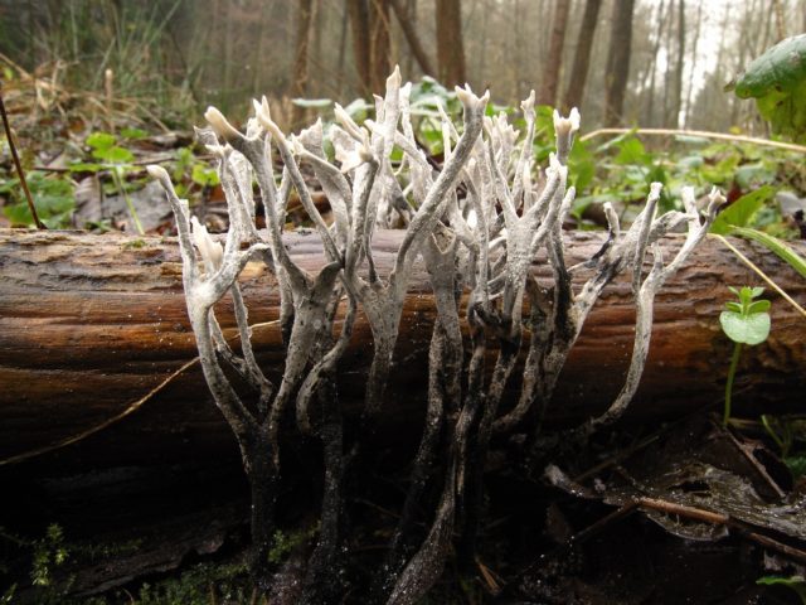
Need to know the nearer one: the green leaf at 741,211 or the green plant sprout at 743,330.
the green plant sprout

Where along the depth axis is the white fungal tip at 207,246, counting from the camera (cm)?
9.6 centimetres

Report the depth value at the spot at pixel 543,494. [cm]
11.6 centimetres

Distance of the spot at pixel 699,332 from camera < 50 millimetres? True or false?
false

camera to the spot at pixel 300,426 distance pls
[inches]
4.1 inches

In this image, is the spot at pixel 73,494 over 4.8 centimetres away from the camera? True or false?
true

